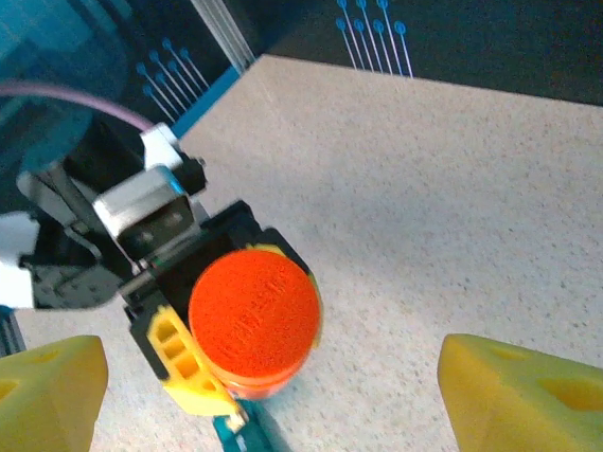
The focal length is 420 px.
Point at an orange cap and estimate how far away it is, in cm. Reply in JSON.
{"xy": [253, 306], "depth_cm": 15.9}
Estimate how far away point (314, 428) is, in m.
0.40
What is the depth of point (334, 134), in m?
0.63
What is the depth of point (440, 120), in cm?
55.5
